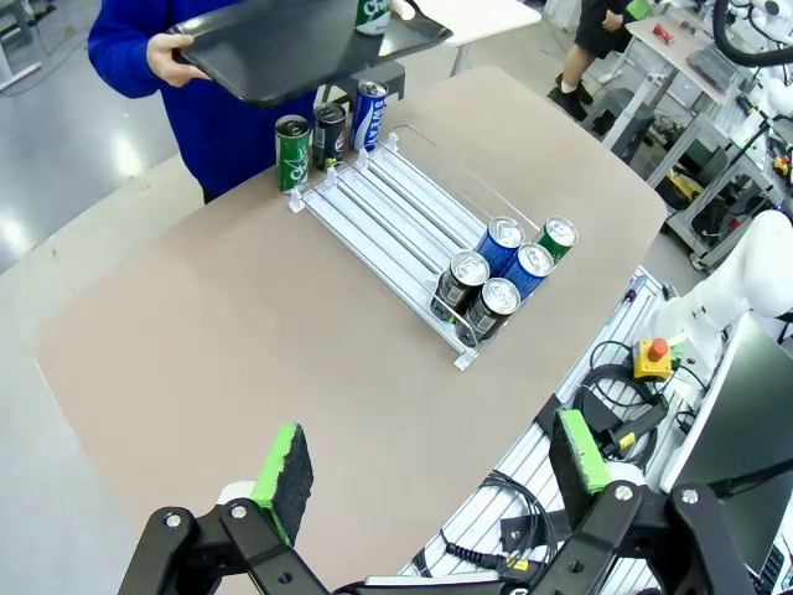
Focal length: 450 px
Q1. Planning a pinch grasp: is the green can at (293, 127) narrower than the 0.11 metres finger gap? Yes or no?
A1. Yes

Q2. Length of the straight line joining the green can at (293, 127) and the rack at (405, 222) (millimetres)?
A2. Around 239 millimetres, point to point.

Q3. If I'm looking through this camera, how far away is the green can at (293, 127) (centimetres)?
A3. Roughly 61.8 centimetres from the viewpoint.

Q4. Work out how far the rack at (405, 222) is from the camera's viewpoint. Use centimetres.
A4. About 73.1 centimetres from the camera.

